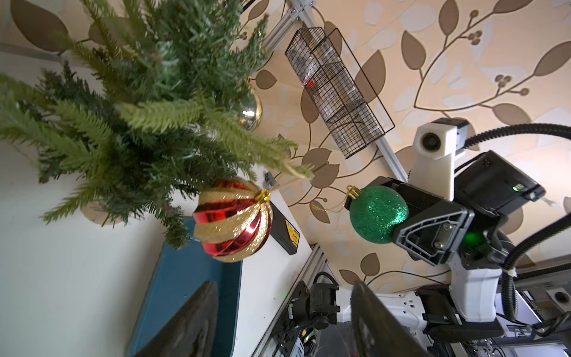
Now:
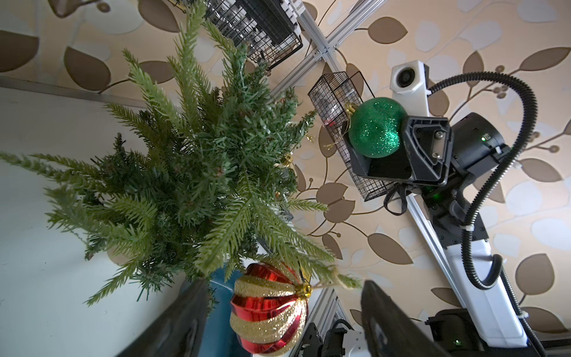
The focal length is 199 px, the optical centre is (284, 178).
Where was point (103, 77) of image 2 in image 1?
[59, 34]
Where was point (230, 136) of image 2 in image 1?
[177, 44]
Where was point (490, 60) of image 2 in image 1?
[465, 5]
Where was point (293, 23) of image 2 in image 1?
out of view
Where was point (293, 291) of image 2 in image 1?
[252, 196]
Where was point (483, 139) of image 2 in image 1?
moved
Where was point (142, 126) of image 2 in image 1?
[96, 62]
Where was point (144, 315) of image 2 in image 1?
[127, 268]
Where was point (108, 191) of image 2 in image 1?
[54, 110]
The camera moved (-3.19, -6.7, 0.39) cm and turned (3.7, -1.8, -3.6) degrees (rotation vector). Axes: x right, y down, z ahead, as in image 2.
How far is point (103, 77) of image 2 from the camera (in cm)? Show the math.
Same point in image 1: (59, 34)
Lens distortion: small, but non-square pixels can throw off triangulation
Depth by eye: about 42.6 cm
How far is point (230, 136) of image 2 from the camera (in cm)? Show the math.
Same point in image 1: (177, 44)
Lens distortion: small, but non-square pixels can throw off triangulation
Depth by eye: about 17.9 cm
